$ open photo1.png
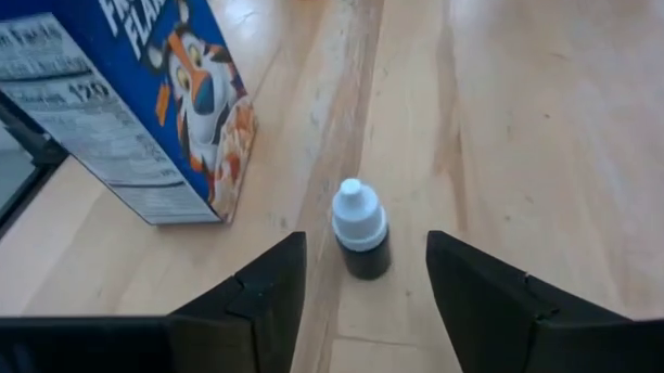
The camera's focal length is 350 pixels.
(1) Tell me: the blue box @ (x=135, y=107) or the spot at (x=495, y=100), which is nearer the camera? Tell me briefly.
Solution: Should be the blue box @ (x=135, y=107).
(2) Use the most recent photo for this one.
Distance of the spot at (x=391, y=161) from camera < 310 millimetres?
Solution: yes
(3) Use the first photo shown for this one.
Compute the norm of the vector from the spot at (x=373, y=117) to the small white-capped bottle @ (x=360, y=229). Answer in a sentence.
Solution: It's about 96 millimetres.
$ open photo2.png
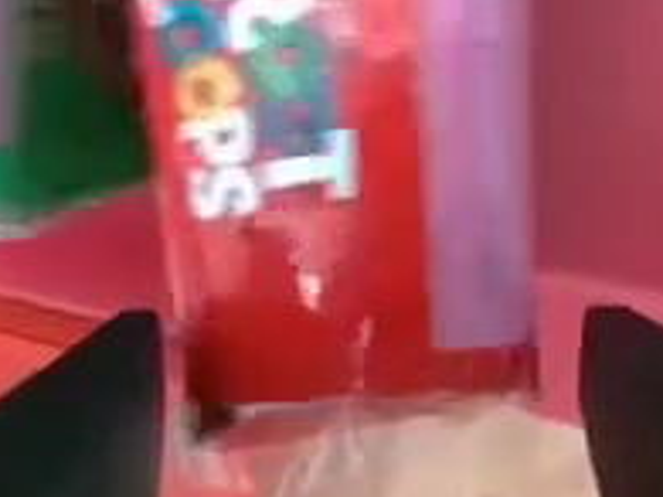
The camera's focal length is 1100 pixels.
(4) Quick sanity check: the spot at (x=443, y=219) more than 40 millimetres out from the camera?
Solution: yes
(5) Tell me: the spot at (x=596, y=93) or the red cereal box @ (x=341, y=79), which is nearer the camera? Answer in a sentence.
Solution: Pretty sure it's the red cereal box @ (x=341, y=79).
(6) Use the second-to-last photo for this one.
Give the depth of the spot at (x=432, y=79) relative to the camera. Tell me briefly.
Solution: 199 millimetres or so.
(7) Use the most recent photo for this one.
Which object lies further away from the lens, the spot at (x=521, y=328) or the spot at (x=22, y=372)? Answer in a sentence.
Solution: My answer is the spot at (x=22, y=372).
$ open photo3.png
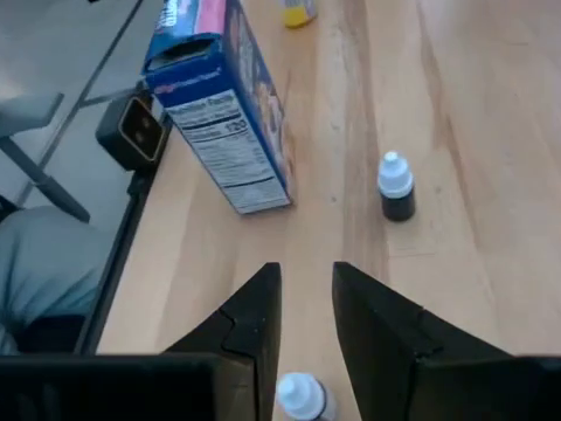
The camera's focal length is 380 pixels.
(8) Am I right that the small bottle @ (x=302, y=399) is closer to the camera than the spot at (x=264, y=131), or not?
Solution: yes
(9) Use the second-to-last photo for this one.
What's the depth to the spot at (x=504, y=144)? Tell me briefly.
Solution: Estimated at 98 millimetres.
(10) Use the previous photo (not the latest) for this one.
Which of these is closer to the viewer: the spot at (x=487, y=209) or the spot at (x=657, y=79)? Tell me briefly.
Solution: Looks like the spot at (x=487, y=209).
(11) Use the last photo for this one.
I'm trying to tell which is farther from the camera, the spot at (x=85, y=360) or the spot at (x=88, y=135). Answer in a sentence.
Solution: It's the spot at (x=88, y=135).
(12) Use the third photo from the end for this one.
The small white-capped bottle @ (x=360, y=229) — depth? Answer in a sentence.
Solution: I'd say 107 millimetres.
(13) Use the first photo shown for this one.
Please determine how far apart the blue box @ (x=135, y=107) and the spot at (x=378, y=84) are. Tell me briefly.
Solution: 136 millimetres or so.
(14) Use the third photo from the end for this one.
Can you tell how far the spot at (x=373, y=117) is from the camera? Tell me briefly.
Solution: Roughly 188 millimetres from the viewpoint.
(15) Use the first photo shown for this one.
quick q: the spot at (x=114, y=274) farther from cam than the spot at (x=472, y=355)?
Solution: yes
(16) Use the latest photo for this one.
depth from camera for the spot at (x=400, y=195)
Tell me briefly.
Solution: Around 205 millimetres.
